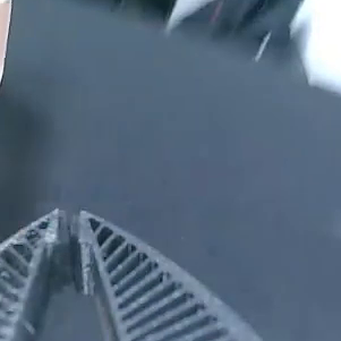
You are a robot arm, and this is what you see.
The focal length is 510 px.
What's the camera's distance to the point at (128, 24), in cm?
40.4
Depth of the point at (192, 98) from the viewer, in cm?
37.2
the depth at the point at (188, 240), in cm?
28.6
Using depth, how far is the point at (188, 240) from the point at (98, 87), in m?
0.124
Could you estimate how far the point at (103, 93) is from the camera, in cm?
34.1
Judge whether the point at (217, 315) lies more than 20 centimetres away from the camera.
no
